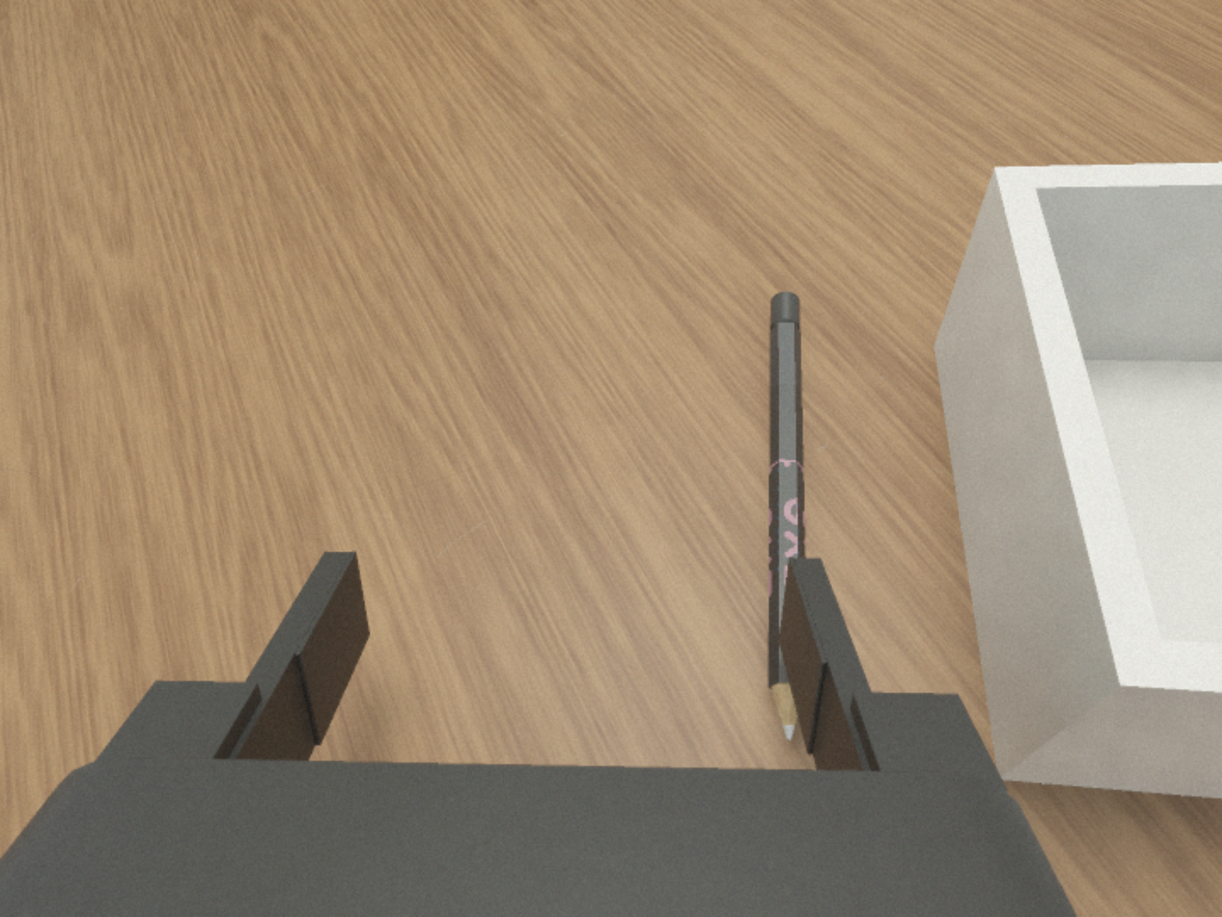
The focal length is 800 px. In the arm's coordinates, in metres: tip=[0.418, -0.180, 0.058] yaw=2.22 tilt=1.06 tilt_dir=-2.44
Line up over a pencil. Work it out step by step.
Pencil: at (784, 483)
Going straight down, the gripper lands at: (590, 648)
Gap right in the picture ~ 0.047 m
Gap up in the picture ~ 0.037 m
Picture right, in the arm's axes = (cos(yaw), sin(yaw)) = (cos(2.22), sin(2.22)) = (-0.605, 0.797)
Picture up, in the arm's axes = (-sin(yaw), cos(yaw)) = (-0.797, -0.605)
Move = gap right * picture right + gap up * picture up = 0.047 * (-0.605, 0.797) + 0.037 * (-0.797, -0.605) = (-0.058, 0.015) m
Goal = tip + move = (0.418, -0.180) + (-0.058, 0.015) = (0.360, -0.165) m
Distance to move = sqrt((-0.058)**2 + 0.015**2) = 0.060 m
Lined up before the move (within 0.02 m)? 0.060 >= 0.02, so no
